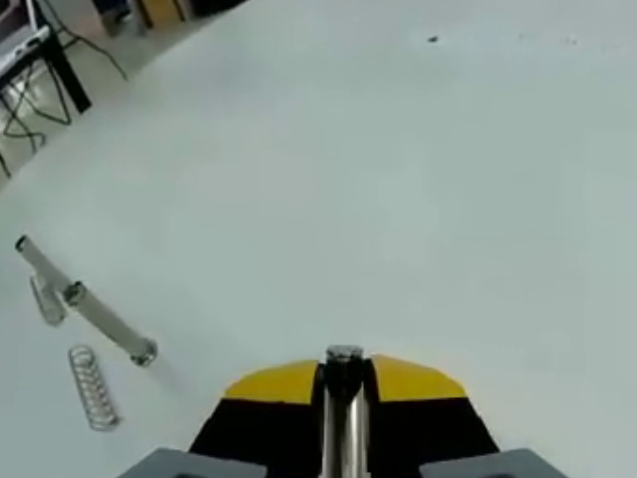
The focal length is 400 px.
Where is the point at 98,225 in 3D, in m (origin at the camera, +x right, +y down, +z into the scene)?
(-0.184, -0.006, 0.296)

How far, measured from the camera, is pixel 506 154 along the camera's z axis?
0.217m

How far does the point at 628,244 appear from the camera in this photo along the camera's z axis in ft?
0.492

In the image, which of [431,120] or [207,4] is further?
[207,4]

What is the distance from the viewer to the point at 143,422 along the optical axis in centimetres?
16.6

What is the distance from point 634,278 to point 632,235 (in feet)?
0.088

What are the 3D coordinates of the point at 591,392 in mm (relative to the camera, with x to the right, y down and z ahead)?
(103, 63, 118)

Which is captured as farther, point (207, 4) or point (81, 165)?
point (207, 4)

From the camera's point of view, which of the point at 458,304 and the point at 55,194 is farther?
the point at 55,194

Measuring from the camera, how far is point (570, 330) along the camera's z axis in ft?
0.453

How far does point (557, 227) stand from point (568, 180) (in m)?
0.037

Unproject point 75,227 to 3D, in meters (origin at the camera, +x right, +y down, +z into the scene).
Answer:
(-0.216, -0.004, 0.307)

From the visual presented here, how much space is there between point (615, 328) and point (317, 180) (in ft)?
0.624

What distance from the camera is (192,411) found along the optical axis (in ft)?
0.543

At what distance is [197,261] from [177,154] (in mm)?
145

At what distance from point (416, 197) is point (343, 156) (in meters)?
0.068

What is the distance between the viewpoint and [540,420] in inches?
4.73

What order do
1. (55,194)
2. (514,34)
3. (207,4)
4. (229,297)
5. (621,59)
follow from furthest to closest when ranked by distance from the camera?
(207,4), (55,194), (514,34), (621,59), (229,297)

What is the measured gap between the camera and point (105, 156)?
388 mm

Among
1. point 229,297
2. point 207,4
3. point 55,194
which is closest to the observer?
point 229,297

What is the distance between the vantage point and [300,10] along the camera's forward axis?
1.863 feet

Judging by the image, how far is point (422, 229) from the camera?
0.655ft

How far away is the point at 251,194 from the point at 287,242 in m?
0.058
